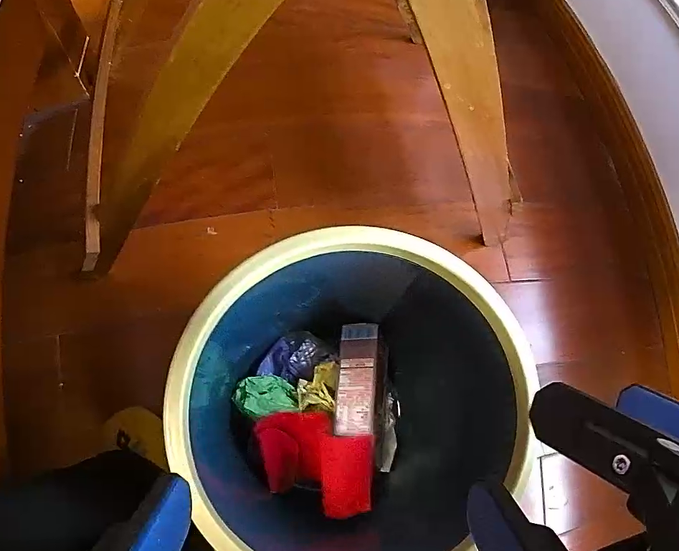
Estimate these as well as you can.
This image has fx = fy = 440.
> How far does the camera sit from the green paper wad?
40.1 cm
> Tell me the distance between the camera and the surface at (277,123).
59.8 cm
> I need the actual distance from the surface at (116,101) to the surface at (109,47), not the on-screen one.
15.6 cm
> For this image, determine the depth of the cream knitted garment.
No cream knitted garment visible
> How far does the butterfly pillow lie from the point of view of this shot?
Butterfly pillow not found
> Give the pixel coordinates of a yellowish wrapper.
(319,385)
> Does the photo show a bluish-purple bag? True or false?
True
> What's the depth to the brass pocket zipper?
Can't see any brass pocket zipper
